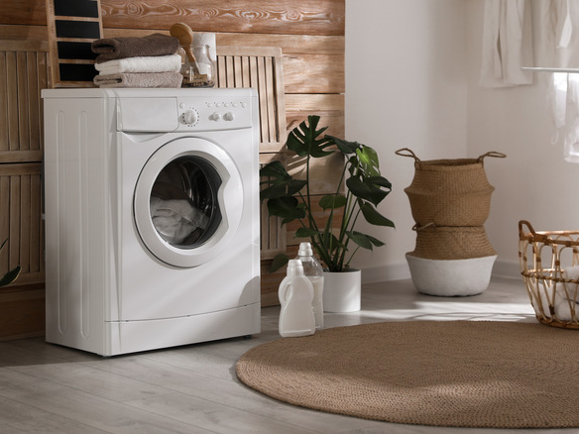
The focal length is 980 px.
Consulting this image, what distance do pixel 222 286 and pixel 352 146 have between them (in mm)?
912

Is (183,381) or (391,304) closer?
(183,381)

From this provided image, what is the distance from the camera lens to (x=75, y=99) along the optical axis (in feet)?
9.58

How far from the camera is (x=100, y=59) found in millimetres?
3018

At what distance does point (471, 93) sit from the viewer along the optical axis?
15.4 ft

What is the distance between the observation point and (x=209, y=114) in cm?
300

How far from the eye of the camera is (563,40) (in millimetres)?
4035

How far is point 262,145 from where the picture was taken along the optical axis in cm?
373

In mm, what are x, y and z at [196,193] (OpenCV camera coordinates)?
(-291, -73, 3077)

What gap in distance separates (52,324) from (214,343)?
518 mm

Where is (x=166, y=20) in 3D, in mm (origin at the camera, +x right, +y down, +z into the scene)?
(-443, -706, 3517)

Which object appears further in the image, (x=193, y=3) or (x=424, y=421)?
(x=193, y=3)

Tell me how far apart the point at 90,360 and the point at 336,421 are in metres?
0.97

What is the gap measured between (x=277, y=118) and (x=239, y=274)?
0.87 m

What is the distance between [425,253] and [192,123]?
57.9 inches

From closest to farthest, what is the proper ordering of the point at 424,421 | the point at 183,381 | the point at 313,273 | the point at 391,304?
the point at 424,421
the point at 183,381
the point at 313,273
the point at 391,304

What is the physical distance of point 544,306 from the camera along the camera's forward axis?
3.28m

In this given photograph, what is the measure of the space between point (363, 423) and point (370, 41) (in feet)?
7.95

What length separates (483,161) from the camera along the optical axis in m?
4.41

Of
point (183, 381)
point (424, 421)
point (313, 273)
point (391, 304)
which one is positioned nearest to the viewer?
point (424, 421)

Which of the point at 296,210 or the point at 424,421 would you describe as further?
the point at 296,210

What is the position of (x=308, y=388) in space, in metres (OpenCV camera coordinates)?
(0.05, 0.43, 2.47)

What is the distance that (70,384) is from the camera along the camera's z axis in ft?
8.52
